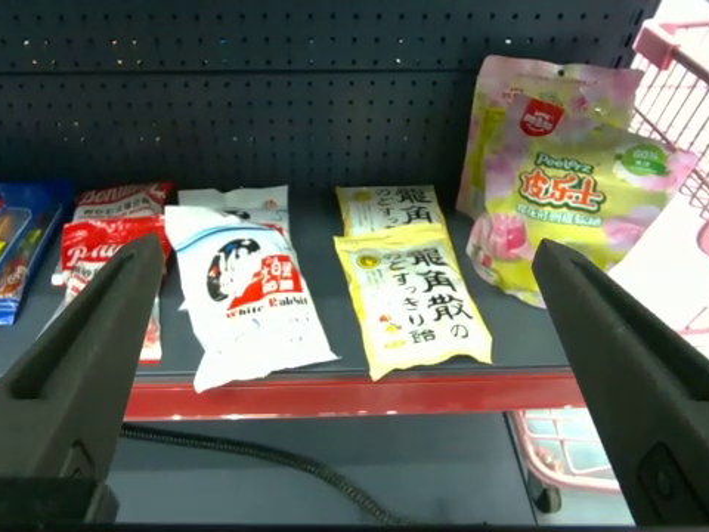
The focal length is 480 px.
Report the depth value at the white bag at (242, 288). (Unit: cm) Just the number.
45.4
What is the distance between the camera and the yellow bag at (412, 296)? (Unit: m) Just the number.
0.492
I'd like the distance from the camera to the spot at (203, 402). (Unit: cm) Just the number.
42.7
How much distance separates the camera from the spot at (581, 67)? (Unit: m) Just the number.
0.514
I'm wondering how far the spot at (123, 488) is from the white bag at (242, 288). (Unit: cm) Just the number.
44.4
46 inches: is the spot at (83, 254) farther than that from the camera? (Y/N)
N
